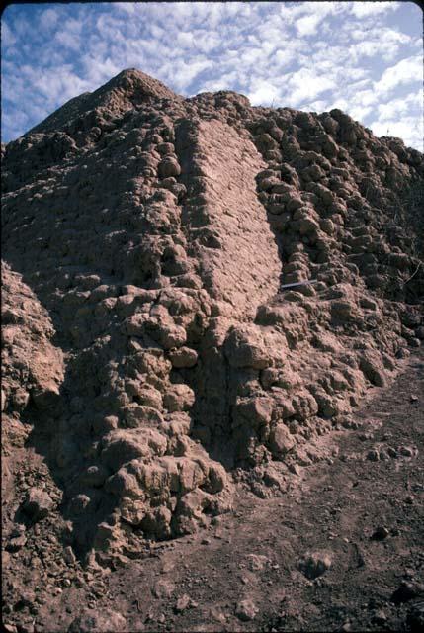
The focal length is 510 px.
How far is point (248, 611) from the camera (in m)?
3.05
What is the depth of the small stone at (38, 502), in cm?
342.8
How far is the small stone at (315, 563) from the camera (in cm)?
333.4
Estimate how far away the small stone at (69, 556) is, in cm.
326.1
